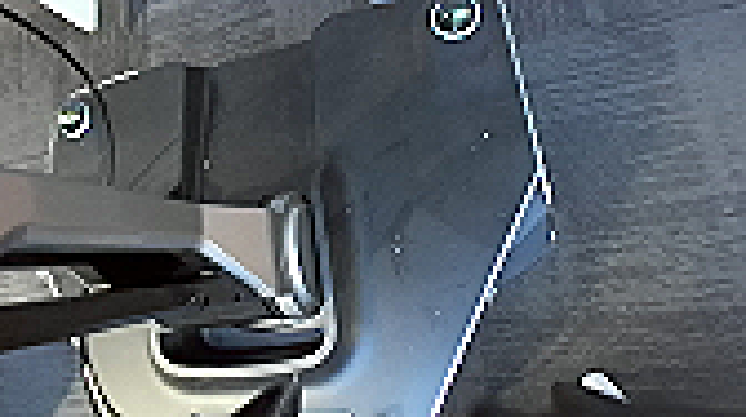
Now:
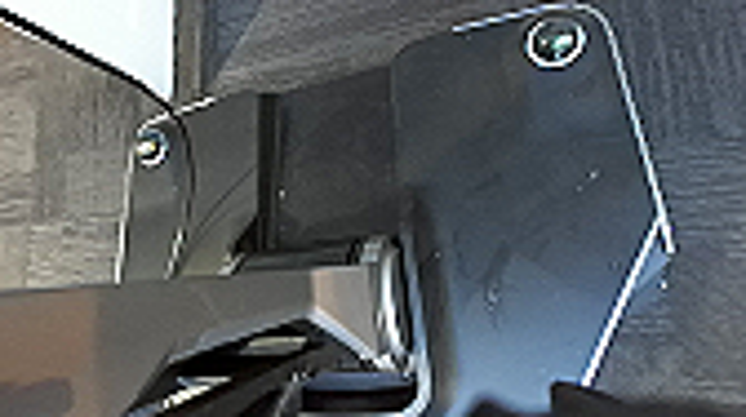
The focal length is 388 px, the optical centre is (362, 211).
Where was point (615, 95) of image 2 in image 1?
[504, 63]
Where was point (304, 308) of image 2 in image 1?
[192, 238]
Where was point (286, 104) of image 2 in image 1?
[214, 77]
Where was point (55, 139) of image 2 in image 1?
out of view
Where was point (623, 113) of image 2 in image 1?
[512, 80]
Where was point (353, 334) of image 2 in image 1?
[245, 268]
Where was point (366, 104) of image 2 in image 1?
[290, 77]
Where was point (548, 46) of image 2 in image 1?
[448, 19]
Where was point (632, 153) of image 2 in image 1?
[518, 114]
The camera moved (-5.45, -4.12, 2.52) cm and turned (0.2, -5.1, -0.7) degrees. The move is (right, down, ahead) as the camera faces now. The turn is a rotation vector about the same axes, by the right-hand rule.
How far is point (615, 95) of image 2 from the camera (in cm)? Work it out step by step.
In image 1: (504, 63)
Lens distortion: small
Without the rotation = (504, 63) rotated by (-0.2, 5.1, 0.7) degrees = (546, 61)
Disparity in x = 546 - 615 = -69 px
Pixels from centre = 546 - 362 = 184 px
Depth = (focal length · move right - pixels from centre · move ahead) / disparity = (388 · (-5.45) - 184 · 2.52) / (-69) = (-2114.6 - 463.68) / (-69) = -2578.28 / (-69) = 37.4 cm
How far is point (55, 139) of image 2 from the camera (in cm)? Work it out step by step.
In image 1: out of view, so can't triangulate
Estimated depth ≈ 101.5 cm
